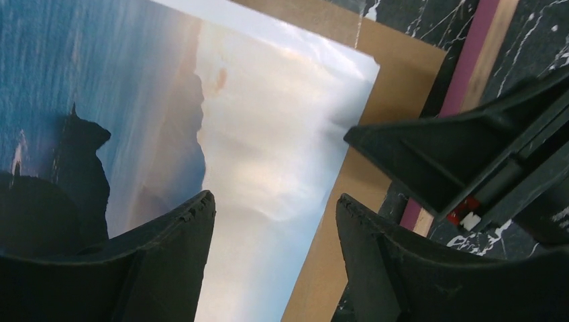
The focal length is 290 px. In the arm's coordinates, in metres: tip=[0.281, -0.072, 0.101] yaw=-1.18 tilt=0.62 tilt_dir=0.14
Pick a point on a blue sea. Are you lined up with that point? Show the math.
Blue sea: at (91, 51)
Spot straight below the gripper: (258, 158)
Offset right in the image ≈ -0.109 m
Offset up in the image ≈ 0.077 m
Image right, in the arm's axes = (cos(yaw), sin(yaw)) = (cos(-1.18), sin(-1.18)) = (0.381, -0.925)
Image up, in the arm's axes = (-sin(yaw), cos(yaw)) = (0.925, 0.381)
Move = offset right × image right + offset up × image up = -0.109 × (0.381, -0.925) + 0.077 × (0.925, 0.381) = (0.030, 0.130) m
Target = tip + move = (0.281, -0.072) + (0.030, 0.130) = (0.311, 0.058) m
Distance to move = √(0.030² + 0.130²) = 0.133 m
Lined up (within 0.02 m)? 0.133 ≥ 0.02, so no
